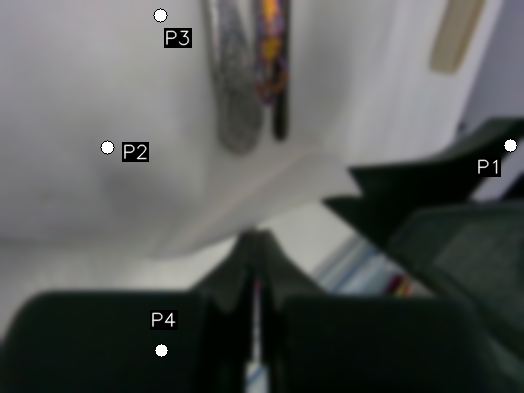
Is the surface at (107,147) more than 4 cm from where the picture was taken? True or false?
True
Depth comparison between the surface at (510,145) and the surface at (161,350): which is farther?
The surface at (510,145)
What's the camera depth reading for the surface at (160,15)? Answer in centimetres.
10.2 cm
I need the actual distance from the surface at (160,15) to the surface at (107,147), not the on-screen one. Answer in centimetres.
4.6 cm
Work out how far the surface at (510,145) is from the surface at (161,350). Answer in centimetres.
19.7 cm
